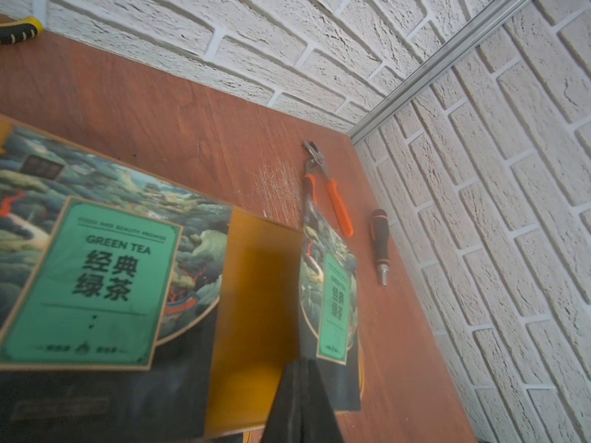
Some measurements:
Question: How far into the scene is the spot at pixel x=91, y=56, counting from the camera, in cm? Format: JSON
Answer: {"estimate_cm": 28.2}

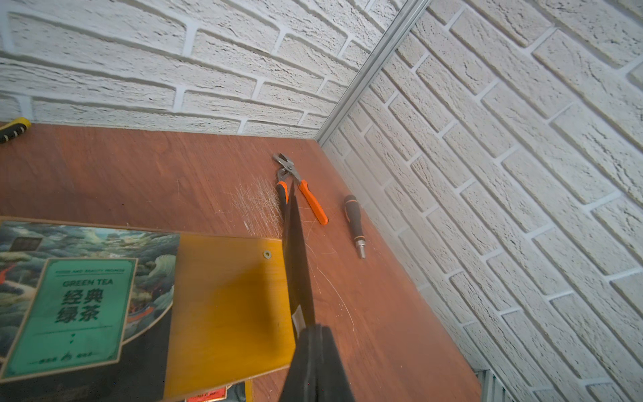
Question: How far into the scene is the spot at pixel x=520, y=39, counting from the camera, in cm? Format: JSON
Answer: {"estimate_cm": 41.6}

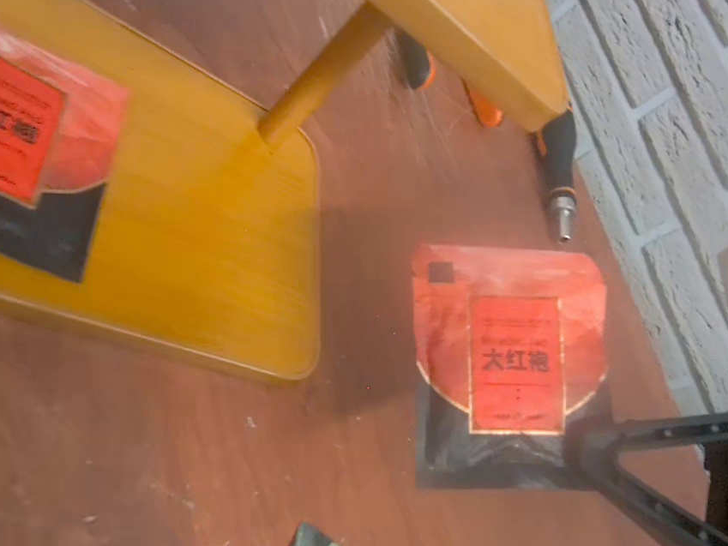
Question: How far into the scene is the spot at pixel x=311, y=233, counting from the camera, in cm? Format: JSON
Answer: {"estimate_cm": 28.7}

